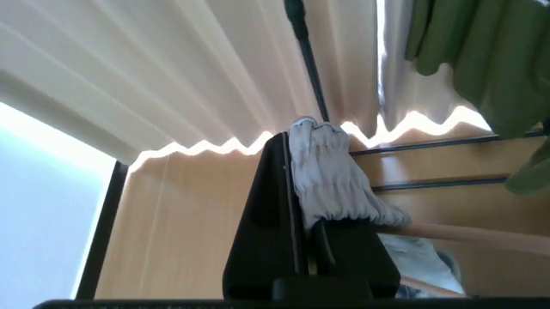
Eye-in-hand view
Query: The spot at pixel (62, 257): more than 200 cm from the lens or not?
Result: No.
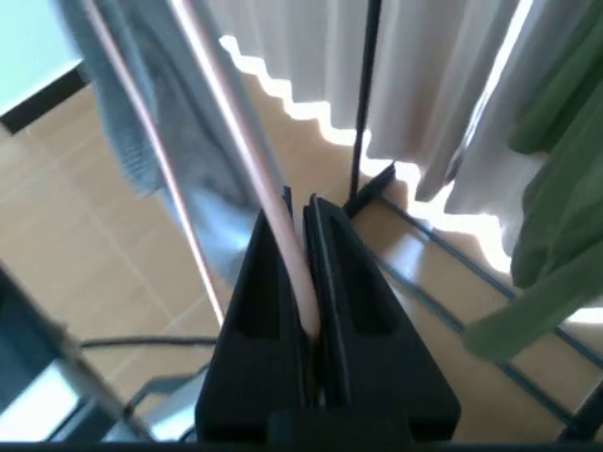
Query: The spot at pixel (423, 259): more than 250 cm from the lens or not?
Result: No.
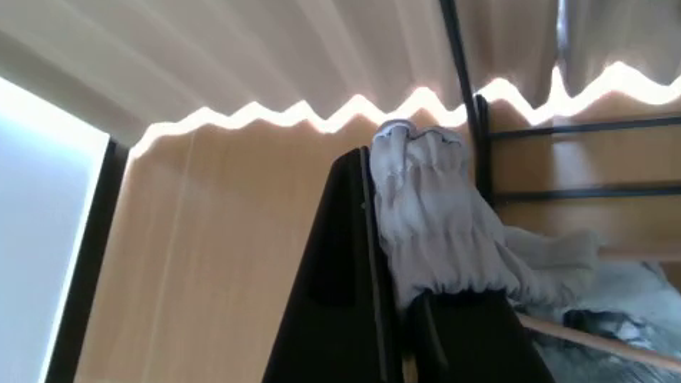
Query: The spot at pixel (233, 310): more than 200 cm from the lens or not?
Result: No.
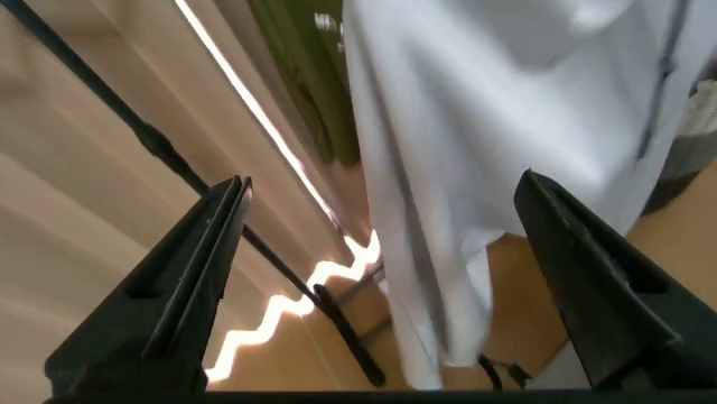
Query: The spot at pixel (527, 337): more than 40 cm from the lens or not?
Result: Yes.
